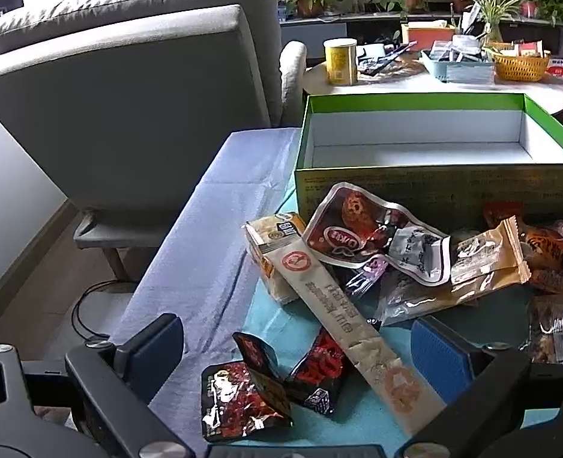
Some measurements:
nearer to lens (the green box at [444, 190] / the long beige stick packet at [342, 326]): The long beige stick packet
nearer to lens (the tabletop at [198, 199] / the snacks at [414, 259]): The snacks
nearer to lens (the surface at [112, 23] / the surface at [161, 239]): The surface at [112, 23]
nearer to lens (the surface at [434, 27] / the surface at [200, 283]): The surface at [200, 283]
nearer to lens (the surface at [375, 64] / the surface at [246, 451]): The surface at [246, 451]
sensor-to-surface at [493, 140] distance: 513 millimetres
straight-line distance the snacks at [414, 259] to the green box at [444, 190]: 85 millimetres
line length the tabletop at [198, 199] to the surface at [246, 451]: 421 millimetres
